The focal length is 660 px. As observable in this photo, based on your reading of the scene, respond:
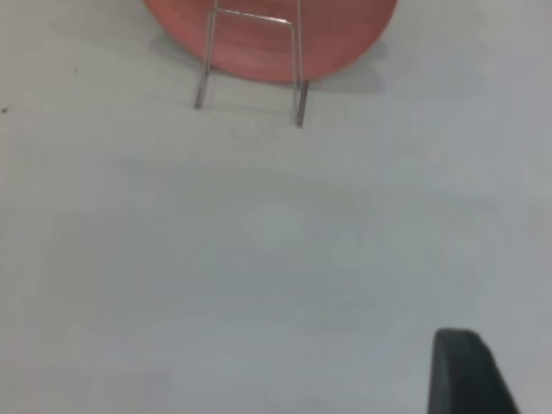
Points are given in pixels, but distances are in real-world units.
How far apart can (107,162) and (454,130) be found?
0.916 ft

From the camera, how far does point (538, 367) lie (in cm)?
44.2

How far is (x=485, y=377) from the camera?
0.341 feet

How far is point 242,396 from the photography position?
0.419 metres

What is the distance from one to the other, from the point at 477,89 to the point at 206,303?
302mm

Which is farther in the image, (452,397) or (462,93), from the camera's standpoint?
(462,93)

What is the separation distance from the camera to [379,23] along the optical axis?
0.508m

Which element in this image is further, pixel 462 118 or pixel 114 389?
pixel 462 118

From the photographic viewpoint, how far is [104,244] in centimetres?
46.9

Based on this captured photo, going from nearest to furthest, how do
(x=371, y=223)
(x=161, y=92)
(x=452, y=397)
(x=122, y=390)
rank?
(x=452, y=397)
(x=122, y=390)
(x=371, y=223)
(x=161, y=92)

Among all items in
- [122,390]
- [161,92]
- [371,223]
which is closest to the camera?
[122,390]

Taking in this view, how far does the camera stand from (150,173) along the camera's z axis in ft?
1.649

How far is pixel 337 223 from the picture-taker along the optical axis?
1.608ft

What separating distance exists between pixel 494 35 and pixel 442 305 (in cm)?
28.0

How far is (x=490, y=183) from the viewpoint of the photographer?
0.518m

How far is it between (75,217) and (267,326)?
16.2cm

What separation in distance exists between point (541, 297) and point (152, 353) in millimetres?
274

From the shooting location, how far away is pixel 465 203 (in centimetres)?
50.7

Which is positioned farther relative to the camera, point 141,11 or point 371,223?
point 141,11

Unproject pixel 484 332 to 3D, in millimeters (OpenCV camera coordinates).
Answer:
(143, 86, 453)

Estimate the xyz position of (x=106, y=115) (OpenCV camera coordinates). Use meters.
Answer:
(-0.135, -0.073, 0.529)

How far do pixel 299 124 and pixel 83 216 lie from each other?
0.603 ft

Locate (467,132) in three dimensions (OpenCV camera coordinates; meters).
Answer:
(0.157, -0.061, 0.543)
